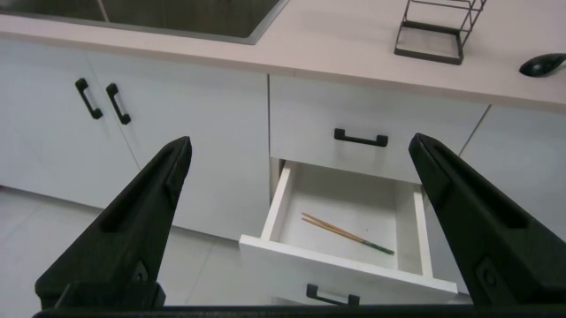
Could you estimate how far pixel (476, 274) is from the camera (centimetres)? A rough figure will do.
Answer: About 9 cm.
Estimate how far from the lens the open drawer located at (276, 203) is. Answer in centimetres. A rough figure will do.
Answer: Around 62 cm.
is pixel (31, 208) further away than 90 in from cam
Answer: No.
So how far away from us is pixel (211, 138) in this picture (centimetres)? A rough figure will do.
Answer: Estimated at 67 cm.
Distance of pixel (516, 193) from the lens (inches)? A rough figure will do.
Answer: It's 23 in away.
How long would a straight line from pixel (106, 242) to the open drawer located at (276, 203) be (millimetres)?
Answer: It's about 554 mm.
